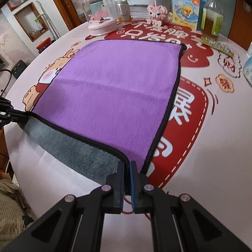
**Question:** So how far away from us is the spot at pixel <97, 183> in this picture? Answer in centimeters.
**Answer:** 14.9 cm

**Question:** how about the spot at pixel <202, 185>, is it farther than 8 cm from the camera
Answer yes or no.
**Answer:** yes

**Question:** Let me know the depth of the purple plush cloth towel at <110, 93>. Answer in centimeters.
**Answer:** 19.8 cm

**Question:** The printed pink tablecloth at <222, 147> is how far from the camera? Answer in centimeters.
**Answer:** 13.6 cm

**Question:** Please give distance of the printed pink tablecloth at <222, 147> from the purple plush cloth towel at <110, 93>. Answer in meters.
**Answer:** 0.206 m

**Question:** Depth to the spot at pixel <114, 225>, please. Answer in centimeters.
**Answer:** 12.1 cm

